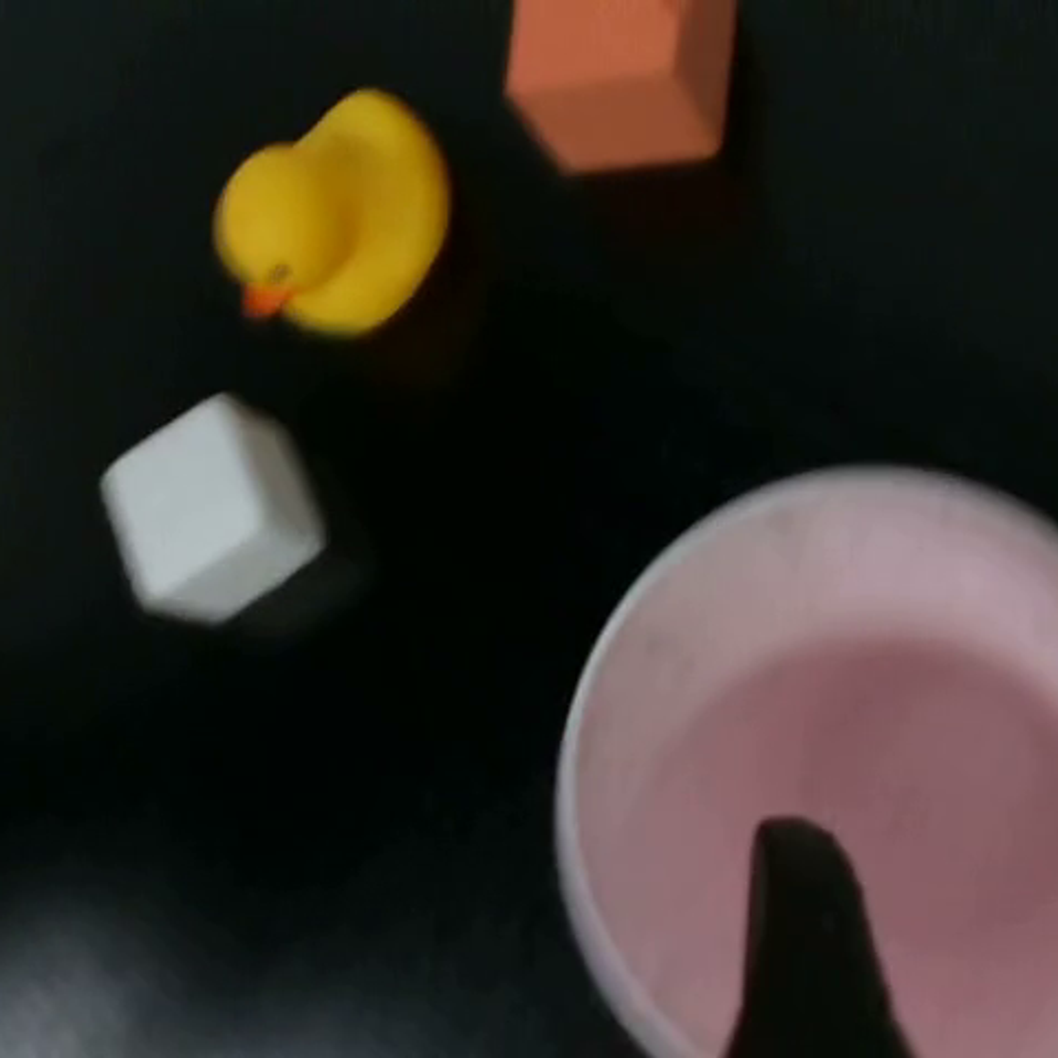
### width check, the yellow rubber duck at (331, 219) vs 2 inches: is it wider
yes

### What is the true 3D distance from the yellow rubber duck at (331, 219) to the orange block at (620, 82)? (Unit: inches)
3.1

